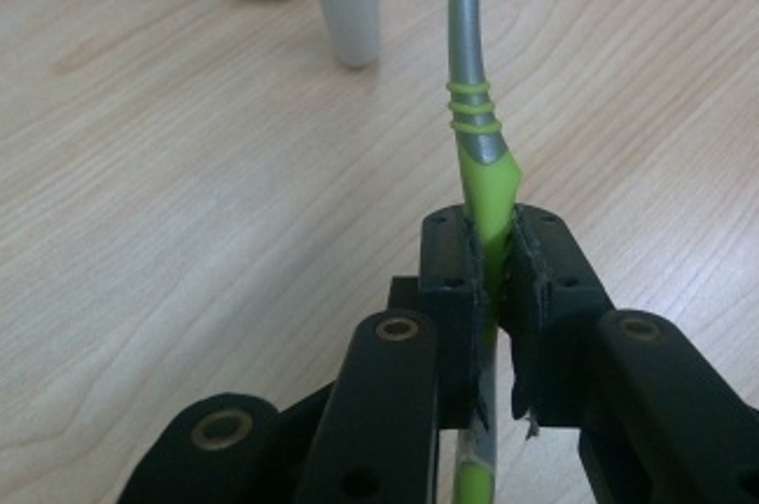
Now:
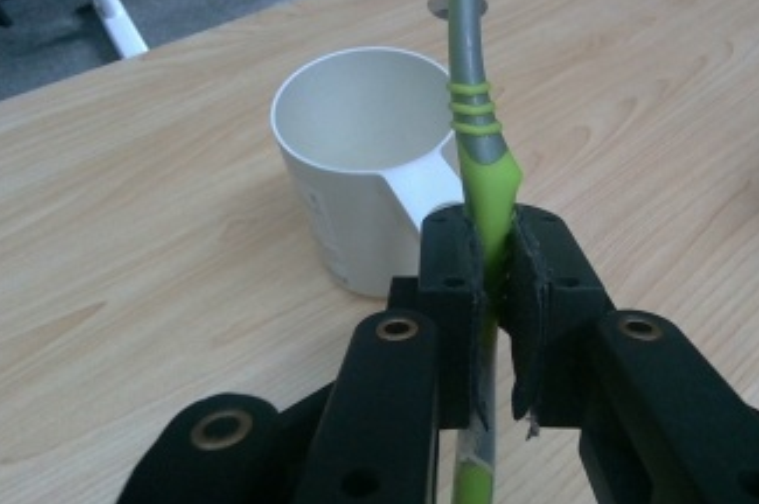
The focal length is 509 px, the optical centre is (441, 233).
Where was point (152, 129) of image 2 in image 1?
out of view
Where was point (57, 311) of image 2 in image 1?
out of view
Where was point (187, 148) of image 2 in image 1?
out of view
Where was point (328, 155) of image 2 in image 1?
out of view
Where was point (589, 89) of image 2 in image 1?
out of view
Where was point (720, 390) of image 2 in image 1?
on the gripper
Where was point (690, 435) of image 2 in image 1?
on the gripper
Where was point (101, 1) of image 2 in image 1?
out of view
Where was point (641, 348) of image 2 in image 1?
on the gripper
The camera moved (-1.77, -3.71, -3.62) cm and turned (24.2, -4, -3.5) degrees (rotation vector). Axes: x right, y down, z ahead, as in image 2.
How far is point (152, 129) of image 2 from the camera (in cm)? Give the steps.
In image 1: out of view, so can't triangulate
Depth by eye ≈ 32.5 cm
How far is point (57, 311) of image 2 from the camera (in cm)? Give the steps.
In image 1: out of view, so can't triangulate
Depth by eye ≈ 24.9 cm
